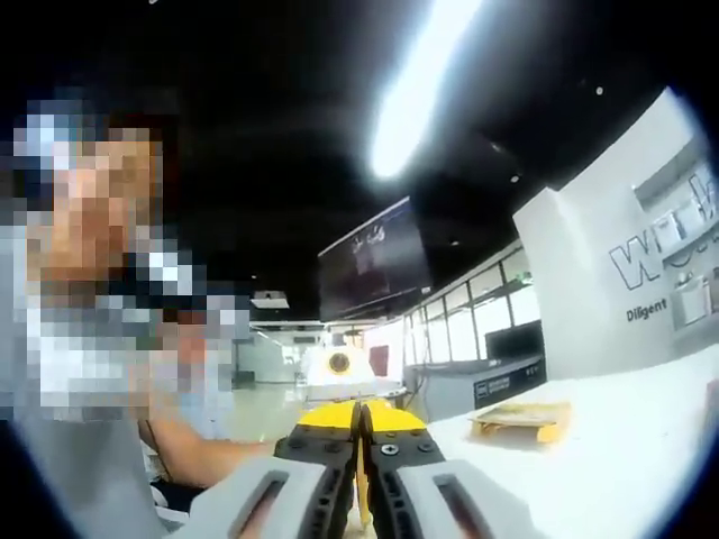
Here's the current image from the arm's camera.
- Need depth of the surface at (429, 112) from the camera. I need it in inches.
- 61.5in
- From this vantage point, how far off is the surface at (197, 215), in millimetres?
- 2361mm
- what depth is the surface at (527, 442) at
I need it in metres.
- 0.342m
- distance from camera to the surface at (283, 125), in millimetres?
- 1613mm
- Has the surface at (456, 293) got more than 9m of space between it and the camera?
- no
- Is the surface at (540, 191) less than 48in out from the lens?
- no
